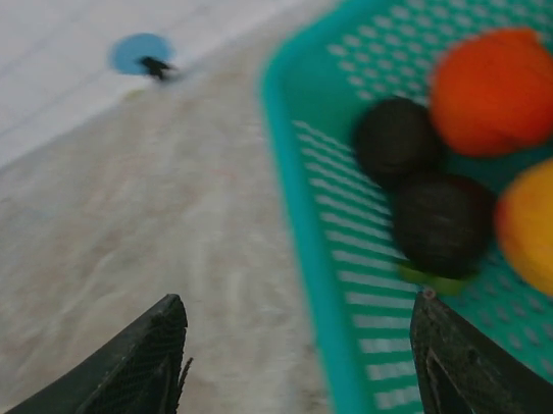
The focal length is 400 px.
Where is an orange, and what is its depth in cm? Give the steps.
Position in the image: (500, 85)
Opposite edges: (480, 35), (514, 151)
Apparent size = sqrt((514 - 480)**2 + (151 - 35)**2) = 121 px
Actual size ~ 6.9 cm
Distance from the camera = focal length * actual size / apparent size = 400 * 6.9 / 121 = 22.8 cm
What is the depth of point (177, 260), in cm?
36.8
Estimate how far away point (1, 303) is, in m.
0.49
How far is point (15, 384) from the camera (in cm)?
41.6
